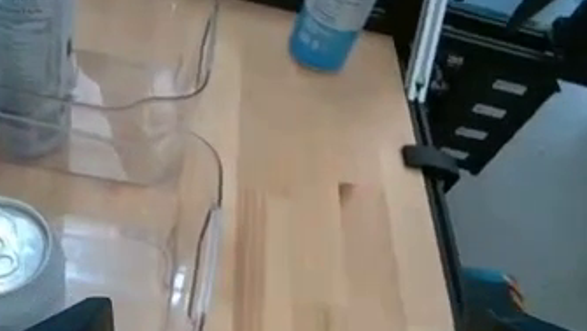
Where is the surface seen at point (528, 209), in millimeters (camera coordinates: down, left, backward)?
(152, -787, -1979)

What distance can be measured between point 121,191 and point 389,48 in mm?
390

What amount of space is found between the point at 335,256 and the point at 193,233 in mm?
119

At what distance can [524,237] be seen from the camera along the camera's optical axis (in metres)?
1.878

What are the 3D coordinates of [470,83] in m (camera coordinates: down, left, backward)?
(-0.105, -0.228, -0.774)

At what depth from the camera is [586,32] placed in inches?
29.93

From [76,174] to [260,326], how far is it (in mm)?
188

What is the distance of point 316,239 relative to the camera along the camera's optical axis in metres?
0.475

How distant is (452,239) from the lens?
0.529 m

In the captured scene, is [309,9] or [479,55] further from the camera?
[479,55]

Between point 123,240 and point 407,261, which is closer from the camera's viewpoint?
point 123,240

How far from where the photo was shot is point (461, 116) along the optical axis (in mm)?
810

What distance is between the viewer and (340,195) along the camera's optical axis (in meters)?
0.518

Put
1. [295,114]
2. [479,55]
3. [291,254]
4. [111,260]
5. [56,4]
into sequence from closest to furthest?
[56,4] → [111,260] → [291,254] → [295,114] → [479,55]

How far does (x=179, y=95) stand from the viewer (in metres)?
0.536

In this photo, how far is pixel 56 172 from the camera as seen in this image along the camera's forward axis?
435 millimetres

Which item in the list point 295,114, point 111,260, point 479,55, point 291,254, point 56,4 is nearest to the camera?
point 56,4

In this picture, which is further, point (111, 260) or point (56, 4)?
point (111, 260)

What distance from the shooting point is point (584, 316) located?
173.0cm

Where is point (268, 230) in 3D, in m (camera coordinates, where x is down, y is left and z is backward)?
(0.054, 0.021, -0.465)

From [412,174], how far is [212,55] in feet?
0.766

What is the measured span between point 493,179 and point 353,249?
65.76 inches

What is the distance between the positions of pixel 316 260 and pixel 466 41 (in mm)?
414
